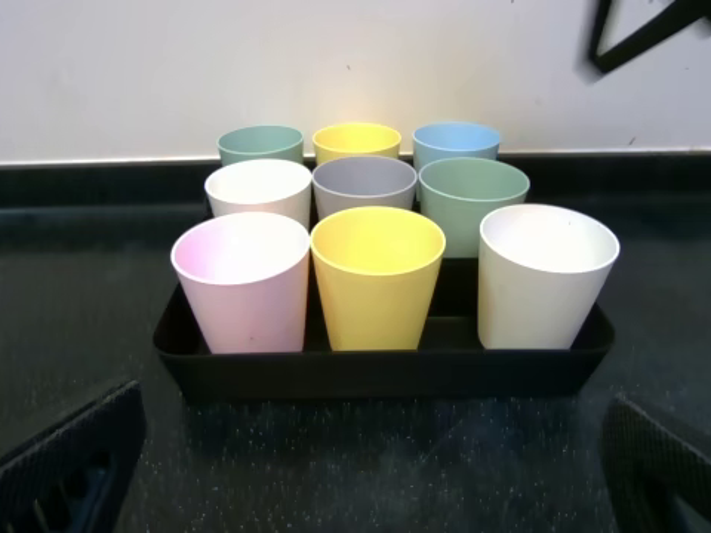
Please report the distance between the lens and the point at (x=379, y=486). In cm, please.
roughly 24.7 centimeters

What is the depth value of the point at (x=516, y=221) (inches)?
roughly 11.6 inches

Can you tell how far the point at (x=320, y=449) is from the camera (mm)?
roughly 265 millimeters

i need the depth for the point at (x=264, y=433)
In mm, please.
roughly 273 millimeters

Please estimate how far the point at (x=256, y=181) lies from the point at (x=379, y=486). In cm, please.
roughly 21.7 centimeters

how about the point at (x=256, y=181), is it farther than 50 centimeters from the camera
nope

